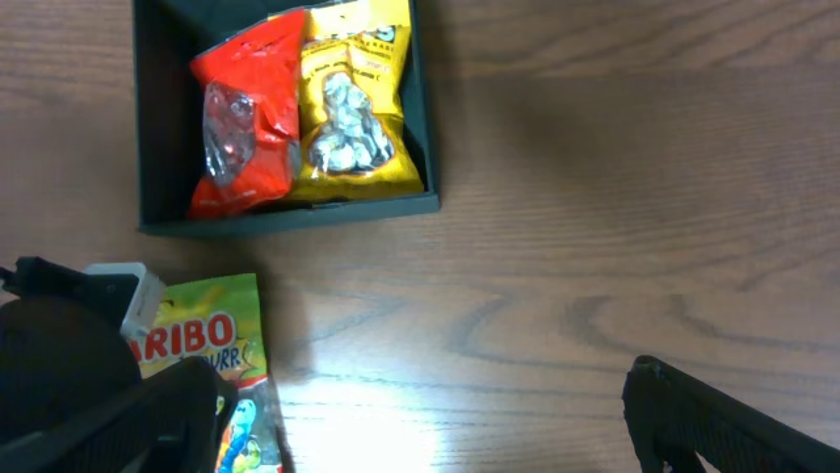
**What distance lies between the box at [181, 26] and the tips of the gripper? Measure in centimetres. Just the number.**
37.0

**Is the fingertip distance to the yellow snack packet at [357, 162] shorter than 40 centimeters? (yes/no)**
yes

